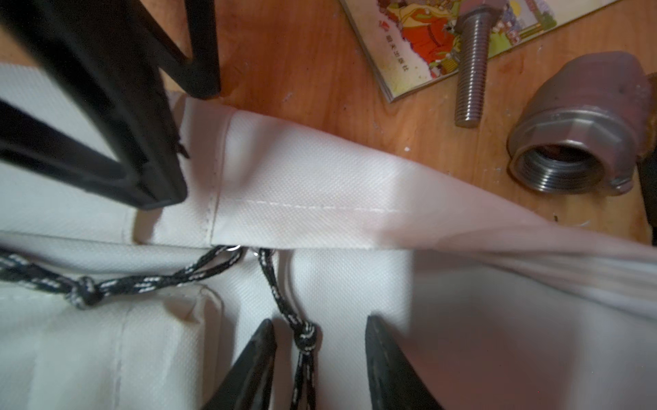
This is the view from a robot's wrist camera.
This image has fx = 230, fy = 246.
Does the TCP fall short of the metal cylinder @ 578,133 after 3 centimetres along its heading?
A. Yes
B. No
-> A
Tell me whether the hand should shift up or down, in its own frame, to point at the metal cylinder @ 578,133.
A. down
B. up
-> B
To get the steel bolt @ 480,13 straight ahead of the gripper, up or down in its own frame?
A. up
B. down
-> A
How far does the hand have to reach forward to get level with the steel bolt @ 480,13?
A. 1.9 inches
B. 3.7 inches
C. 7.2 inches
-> B
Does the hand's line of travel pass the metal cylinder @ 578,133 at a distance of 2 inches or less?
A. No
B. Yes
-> A
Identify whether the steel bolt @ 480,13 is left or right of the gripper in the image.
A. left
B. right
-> B
